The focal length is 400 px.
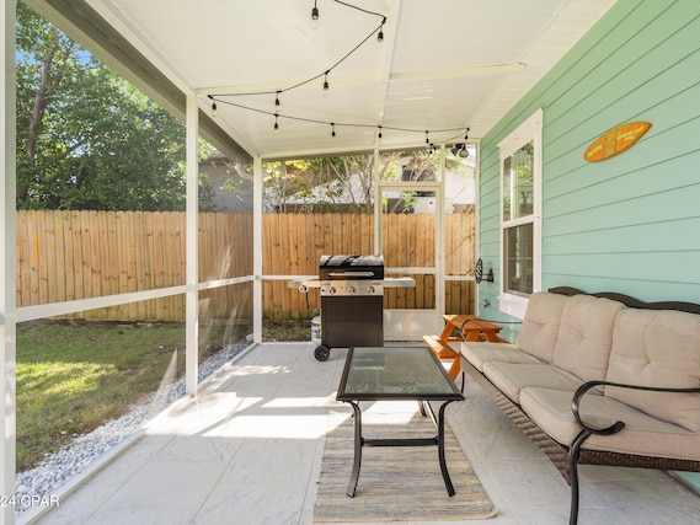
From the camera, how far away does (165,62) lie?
282cm

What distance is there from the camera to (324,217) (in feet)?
17.2

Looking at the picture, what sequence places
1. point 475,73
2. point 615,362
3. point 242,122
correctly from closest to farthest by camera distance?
point 615,362, point 475,73, point 242,122

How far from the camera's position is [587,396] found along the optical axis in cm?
196

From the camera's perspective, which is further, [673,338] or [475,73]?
[475,73]

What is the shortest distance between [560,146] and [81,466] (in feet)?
12.5

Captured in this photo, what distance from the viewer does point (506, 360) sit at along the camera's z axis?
2.68 m

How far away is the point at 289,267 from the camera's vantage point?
17.4 feet

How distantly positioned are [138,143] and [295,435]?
2165 millimetres

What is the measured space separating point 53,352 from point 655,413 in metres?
2.78

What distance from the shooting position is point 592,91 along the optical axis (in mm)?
2654

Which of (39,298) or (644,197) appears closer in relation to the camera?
(39,298)

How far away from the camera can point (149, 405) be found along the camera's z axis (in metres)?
2.89

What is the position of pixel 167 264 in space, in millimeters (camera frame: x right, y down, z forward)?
(-1339, 19, 2986)

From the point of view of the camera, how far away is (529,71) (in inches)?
132

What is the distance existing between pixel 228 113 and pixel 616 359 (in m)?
3.70

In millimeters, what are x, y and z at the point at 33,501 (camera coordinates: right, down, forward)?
(-1439, 1089, 1868)

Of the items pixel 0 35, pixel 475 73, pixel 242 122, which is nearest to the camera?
pixel 0 35

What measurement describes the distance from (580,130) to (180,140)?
305 cm

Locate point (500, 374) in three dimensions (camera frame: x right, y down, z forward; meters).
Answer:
(0.90, 0.67, 2.36)

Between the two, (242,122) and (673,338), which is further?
(242,122)

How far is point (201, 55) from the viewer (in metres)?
2.78

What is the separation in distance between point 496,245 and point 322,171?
2.41m
